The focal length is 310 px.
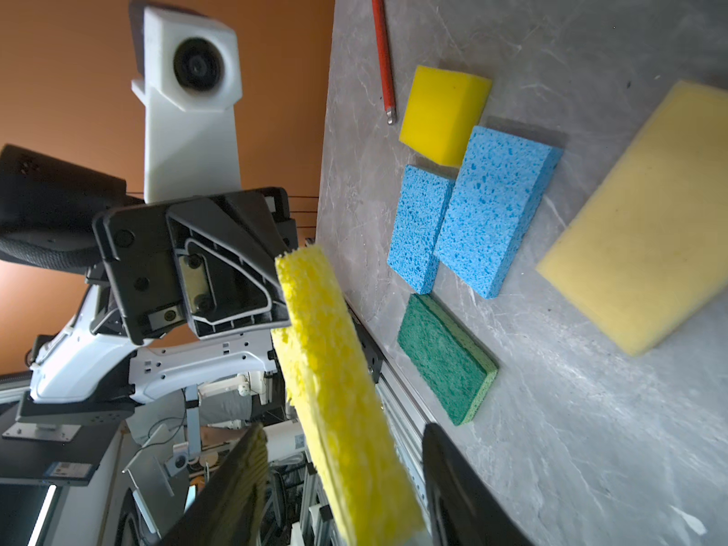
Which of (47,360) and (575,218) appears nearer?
(575,218)

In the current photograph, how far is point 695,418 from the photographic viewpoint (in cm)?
17.7

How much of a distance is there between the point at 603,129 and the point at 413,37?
0.25 meters

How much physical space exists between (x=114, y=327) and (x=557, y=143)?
14.90 inches

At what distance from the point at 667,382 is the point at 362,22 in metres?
0.52

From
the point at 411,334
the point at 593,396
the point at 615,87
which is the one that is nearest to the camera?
the point at 615,87

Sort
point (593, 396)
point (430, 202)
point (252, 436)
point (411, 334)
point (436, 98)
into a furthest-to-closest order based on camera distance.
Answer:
point (411, 334), point (430, 202), point (436, 98), point (593, 396), point (252, 436)

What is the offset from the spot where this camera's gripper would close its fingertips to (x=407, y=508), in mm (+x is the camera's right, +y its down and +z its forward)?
(18, 3, -22)

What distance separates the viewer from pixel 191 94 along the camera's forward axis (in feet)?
0.43

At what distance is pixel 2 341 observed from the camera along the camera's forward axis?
0.58m

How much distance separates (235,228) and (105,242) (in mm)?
61

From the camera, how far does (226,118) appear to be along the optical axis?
146mm

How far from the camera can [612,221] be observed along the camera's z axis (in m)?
0.18

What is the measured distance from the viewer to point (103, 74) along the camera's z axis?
0.48m

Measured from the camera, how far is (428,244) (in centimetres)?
33.0

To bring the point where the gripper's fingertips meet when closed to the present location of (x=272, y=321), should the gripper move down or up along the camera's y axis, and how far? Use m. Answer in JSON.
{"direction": "up", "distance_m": 0.030}

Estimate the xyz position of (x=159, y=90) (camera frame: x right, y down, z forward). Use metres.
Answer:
(-0.086, -0.072, 0.122)

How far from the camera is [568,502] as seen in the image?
0.787 ft

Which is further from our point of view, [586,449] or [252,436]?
[586,449]

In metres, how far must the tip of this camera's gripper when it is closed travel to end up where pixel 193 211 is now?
0.11

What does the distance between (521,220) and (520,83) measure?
0.335 ft

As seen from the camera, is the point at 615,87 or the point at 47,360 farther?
the point at 47,360

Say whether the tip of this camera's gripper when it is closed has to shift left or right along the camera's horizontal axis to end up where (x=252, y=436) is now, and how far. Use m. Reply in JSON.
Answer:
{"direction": "left", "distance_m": 0.024}

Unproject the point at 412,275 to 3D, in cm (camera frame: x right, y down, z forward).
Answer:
(5.5, 0.3, 36.1)

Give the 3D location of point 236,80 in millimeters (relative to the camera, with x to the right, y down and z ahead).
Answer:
(-60, -85, 138)

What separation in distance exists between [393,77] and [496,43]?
16.2cm

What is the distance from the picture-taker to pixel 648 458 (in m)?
0.20
